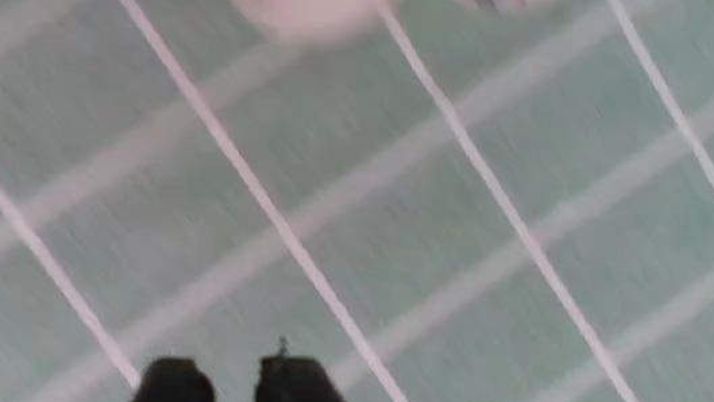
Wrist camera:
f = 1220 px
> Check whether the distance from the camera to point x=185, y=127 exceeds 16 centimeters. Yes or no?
yes
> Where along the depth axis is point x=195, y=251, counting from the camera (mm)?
282 millimeters or so.
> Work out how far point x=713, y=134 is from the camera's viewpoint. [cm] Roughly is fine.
Maybe 32 centimeters.
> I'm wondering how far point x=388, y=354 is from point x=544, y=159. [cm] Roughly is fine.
Roughly 6 centimeters.
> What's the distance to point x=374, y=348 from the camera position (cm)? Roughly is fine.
Maybe 30 centimeters.
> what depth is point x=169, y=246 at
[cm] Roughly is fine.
That's 28 centimeters.
